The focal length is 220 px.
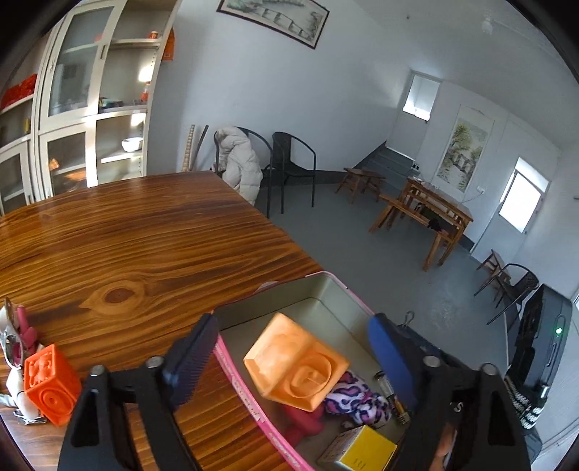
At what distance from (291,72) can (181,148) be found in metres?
1.386

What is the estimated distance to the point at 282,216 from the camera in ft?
7.124

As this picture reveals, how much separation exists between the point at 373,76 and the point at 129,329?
390.3 centimetres

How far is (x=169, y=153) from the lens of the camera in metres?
1.564

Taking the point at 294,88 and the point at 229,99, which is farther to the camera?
the point at 294,88

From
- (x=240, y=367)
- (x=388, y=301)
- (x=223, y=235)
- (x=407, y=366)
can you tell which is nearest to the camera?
(x=407, y=366)

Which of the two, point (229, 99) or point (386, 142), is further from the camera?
point (386, 142)

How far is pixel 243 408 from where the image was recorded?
0.613ft

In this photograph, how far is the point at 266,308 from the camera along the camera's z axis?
11.09 inches

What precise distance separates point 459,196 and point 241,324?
14.441 feet

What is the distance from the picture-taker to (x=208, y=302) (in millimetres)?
284

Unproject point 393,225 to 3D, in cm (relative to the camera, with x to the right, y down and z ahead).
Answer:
(142.8, -42.5, 291.8)

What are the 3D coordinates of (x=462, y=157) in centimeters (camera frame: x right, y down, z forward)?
(306.8, -177.8, 288.4)

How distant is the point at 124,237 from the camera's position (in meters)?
0.323

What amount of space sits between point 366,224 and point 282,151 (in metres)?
1.321

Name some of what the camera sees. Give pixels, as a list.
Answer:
- pink tin [232,376]

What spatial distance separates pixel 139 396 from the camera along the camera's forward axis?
4.9cm

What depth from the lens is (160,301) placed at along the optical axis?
0.842ft
